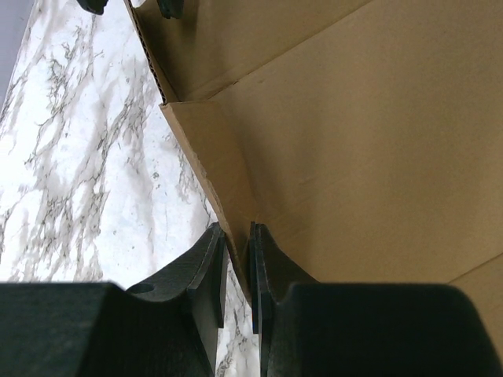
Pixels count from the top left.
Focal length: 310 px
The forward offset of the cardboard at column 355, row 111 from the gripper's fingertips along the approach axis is 7.6 cm.
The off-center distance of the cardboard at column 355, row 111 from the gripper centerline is 6.8 cm right.
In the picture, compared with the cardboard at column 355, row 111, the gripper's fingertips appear lower.
